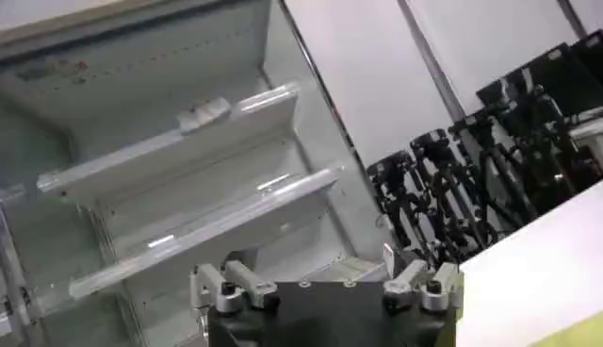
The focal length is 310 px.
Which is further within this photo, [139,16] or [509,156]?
[509,156]

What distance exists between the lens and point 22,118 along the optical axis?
3.533 feet

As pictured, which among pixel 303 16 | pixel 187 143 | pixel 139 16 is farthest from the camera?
pixel 303 16

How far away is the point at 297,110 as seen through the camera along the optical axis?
1.280m

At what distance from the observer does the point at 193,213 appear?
4.354 feet

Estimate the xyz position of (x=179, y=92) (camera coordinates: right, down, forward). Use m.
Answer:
(-0.564, -0.387, 1.421)

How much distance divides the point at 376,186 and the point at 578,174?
838mm

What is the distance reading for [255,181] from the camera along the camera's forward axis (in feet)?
4.635

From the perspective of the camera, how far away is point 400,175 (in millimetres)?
1216

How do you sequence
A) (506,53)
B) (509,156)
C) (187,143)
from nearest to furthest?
(187,143) < (509,156) < (506,53)

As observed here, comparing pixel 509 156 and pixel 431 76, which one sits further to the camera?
pixel 431 76

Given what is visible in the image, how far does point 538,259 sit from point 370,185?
0.526 metres

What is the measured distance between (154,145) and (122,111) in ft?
1.753

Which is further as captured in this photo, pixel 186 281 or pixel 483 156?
pixel 483 156

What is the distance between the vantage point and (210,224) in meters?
1.025

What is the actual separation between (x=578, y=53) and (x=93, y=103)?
2334 mm

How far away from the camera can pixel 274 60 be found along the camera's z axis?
128.8 centimetres

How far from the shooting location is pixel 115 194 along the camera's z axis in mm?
1265

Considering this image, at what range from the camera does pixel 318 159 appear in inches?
50.42

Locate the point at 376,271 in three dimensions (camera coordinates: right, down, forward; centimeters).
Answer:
(24.3, 30.8, 102.3)

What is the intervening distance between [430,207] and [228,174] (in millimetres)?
849

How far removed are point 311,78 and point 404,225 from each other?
2.329ft

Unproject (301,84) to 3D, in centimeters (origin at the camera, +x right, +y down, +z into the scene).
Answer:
(-0.5, -33.9, 113.3)
